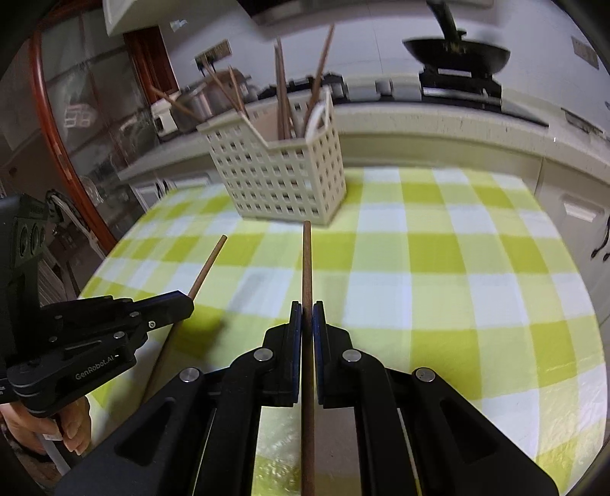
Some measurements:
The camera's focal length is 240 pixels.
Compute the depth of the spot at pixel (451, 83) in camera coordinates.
The depth at the spot at pixel (451, 83) is 35.6 centimetres.
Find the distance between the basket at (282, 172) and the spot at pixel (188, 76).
Between the basket at (282, 172) and the spot at pixel (188, 76), the distance is 135.7 centimetres.
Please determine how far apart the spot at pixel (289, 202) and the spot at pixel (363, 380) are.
Measured in 3D, the distance from the spot at pixel (289, 202) to the spot at pixel (363, 380) is 23.2 centimetres.
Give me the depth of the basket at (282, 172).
Relative to the camera, the basket at (282, 172) sits at a depth of 24.1 centimetres.
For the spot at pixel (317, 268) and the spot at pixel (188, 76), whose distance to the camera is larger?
Between the spot at pixel (317, 268) and the spot at pixel (188, 76), the object deeper in the scene is the spot at pixel (188, 76).
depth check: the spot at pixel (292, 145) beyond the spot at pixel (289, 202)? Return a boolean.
False
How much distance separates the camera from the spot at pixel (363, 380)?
The camera is separated from the spot at pixel (363, 380) by 6.3 centimetres.
